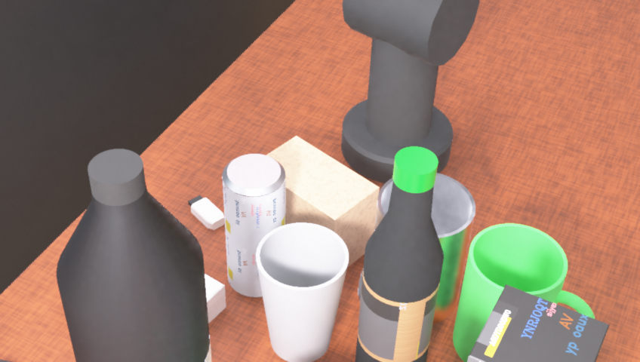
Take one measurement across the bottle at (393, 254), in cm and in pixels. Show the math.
Physical span ≈ 5.9 cm
Endpoints: (364, 252), (443, 259)
Apparent span = √((443 - 364)² + (259 - 252)²) = 79 px
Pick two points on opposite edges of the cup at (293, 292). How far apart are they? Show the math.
Physical span ≈ 6.3 cm
Endpoints: (262, 292), (340, 292)
Apparent span = 340 - 262 = 78 px
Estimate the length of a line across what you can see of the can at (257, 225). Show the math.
Physical span ≈ 4.9 cm
Endpoints: (225, 225), (281, 225)
Apparent span = 281 - 225 = 56 px
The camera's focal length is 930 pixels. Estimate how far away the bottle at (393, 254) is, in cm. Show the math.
Depth = focal length × physical span / apparent span = 930 × 5.9 / 79 = 69.5 cm
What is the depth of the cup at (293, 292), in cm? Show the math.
Depth = focal length × physical span / apparent span = 930 × 6.3 / 78 = 75.1 cm
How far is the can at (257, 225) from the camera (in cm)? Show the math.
Depth = focal length × physical span / apparent span = 930 × 4.9 / 56 = 81.4 cm
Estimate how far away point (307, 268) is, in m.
0.80
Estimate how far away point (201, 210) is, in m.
0.92
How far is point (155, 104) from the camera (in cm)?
146.0
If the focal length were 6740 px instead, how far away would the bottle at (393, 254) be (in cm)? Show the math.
Depth = focal length × physical span / apparent span = 6740 × 5.9 / 79 = 503.4 cm
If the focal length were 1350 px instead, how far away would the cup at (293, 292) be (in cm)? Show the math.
Depth = focal length × physical span / apparent span = 1350 × 6.3 / 78 = 109.0 cm
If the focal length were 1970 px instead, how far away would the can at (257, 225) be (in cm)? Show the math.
Depth = focal length × physical span / apparent span = 1970 × 4.9 / 56 = 172.4 cm
